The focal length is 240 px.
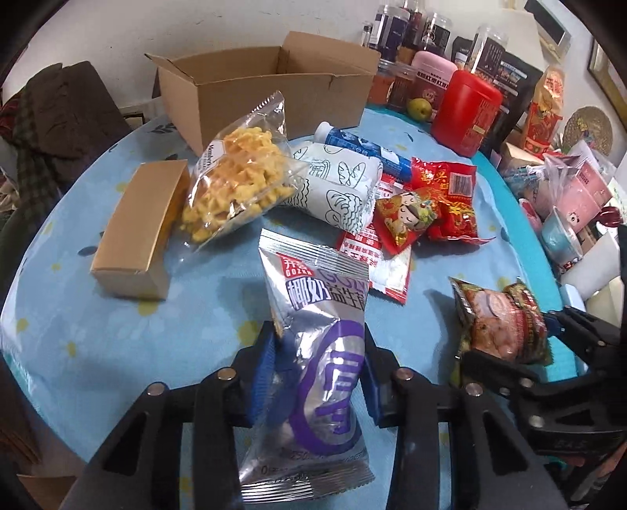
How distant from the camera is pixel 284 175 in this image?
14.8 cm

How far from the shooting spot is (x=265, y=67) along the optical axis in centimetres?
33.5

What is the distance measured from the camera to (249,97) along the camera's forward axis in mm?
172

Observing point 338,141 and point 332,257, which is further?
point 338,141

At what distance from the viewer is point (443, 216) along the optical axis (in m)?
0.154

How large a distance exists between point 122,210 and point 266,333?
0.124 meters

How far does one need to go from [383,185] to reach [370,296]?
118mm

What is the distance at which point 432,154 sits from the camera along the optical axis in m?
0.304

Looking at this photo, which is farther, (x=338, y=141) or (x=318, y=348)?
(x=338, y=141)

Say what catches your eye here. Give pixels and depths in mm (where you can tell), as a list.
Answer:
- white printed packet (337, 188): 156 mm
- small brown box (137, 235): 111 mm
- red canister (466, 114): 275 mm
- blue tube (353, 145)
- blue flowered tablecloth (118, 334): 106 mm
- open cardboard box (320, 98): 218 mm

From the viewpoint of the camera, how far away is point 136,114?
59.0cm

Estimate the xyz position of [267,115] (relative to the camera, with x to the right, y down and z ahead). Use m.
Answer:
(-0.033, -0.110, 0.151)

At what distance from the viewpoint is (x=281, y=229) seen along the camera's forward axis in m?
0.172

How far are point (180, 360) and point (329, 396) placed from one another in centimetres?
8.7

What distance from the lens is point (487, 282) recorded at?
177 mm

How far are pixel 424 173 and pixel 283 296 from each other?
173 millimetres

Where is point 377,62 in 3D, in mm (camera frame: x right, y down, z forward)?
(86, -268, 226)
